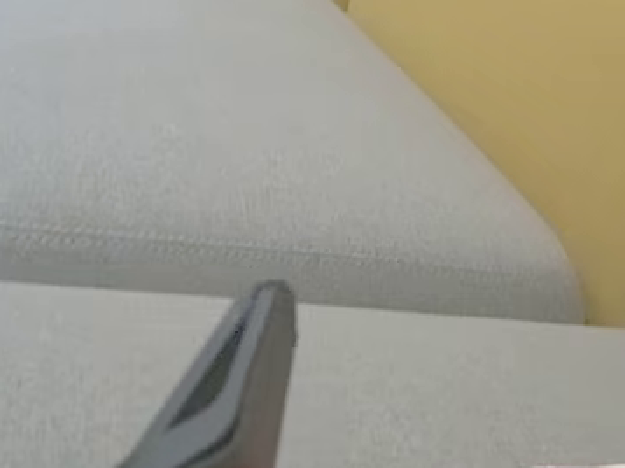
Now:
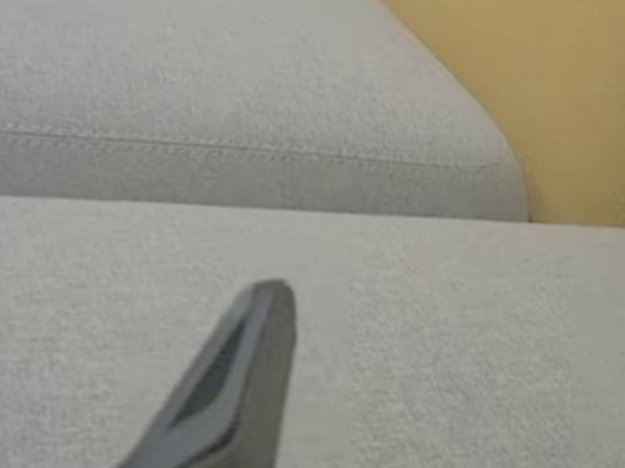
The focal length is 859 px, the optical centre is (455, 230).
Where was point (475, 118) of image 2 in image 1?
[538, 232]
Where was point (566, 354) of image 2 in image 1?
[601, 433]
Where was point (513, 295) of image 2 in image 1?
[560, 384]
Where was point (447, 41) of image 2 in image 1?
[516, 162]
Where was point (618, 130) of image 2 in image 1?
out of view
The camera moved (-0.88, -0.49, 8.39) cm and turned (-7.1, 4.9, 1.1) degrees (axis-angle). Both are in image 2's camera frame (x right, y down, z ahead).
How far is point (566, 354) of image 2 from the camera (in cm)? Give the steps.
In image 1: (601, 433)
Lens distortion: small
Corrected for the turn = (601, 433) rotated by (7.1, -4.9, -1.1) degrees = (527, 320)
Disparity in x = 527 - 566 = -39 px
Pixels from centre = 527 - 455 = 72 px
Depth = (focal length * move right - pixels from centre * move ahead) / disparity = (859 * (-0.88) - 72 * 8.39) / (-39) = (-755.92 - 604.08) / (-39) = -1360 / (-39) = 34.9 cm
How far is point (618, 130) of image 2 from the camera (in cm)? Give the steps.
In image 1: out of view, so can't triangulate
Depth ~ 65.5 cm
